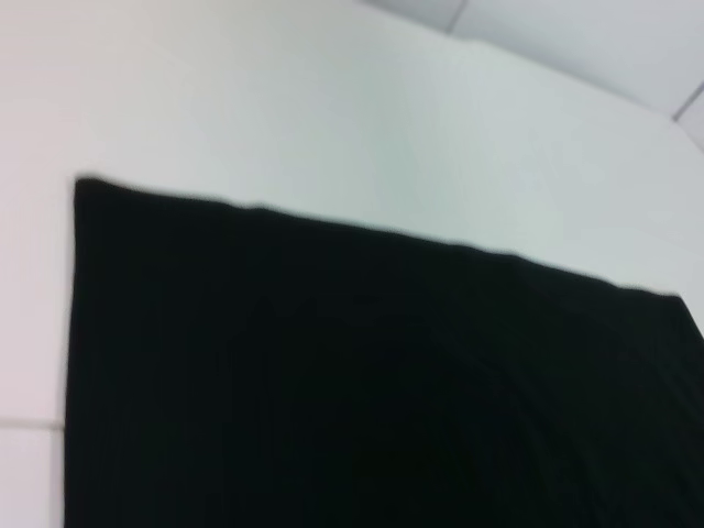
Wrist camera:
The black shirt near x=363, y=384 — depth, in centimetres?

About 38.1 cm.

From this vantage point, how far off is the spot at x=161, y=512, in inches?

About 11.2 in.

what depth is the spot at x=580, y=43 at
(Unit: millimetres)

About 896 mm.

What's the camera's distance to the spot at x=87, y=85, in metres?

About 0.455 m.

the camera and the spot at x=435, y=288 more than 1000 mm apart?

No.

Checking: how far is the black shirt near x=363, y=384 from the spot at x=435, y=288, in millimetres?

About 111 mm.

